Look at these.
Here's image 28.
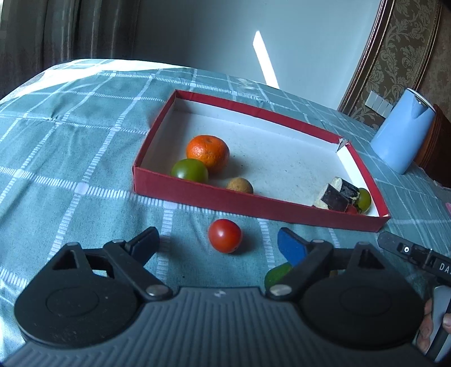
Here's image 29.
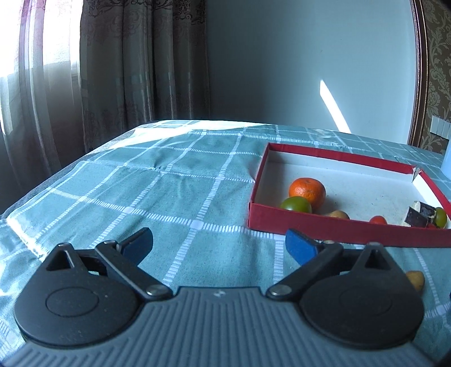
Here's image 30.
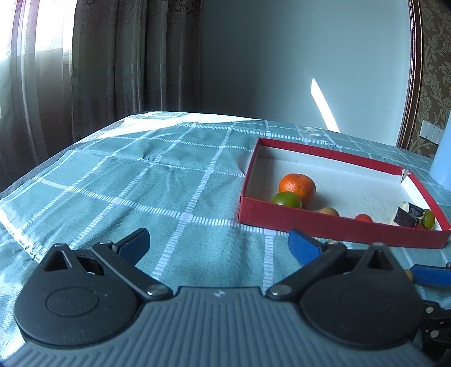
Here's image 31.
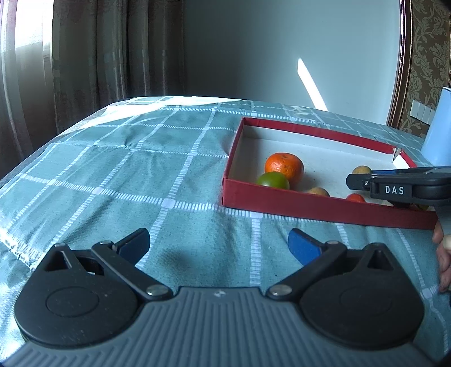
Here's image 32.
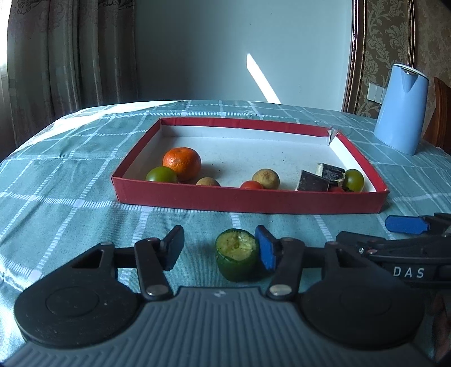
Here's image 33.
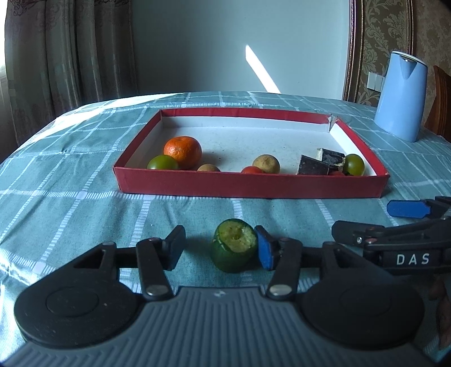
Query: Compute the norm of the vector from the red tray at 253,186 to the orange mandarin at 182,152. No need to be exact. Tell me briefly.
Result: About 3 inches.
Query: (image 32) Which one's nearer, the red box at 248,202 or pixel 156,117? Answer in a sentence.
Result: It looks like the red box at 248,202 is nearer.
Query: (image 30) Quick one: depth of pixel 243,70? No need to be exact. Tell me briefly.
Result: 43 inches or so.
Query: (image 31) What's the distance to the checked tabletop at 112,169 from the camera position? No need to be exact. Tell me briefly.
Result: Approximately 10 inches.
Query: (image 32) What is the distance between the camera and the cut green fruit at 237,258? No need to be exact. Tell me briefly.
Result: Close to 5 inches.
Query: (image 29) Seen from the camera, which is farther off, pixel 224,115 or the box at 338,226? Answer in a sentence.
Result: Pixel 224,115 is the more distant one.
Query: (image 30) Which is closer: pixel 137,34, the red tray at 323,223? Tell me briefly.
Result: The red tray at 323,223.
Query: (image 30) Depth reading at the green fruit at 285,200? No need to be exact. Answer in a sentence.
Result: That's 8 inches.
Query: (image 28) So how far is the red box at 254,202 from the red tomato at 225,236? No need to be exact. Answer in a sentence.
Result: That's roughly 2 inches.
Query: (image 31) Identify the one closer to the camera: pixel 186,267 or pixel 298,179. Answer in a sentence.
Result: Pretty sure it's pixel 186,267.
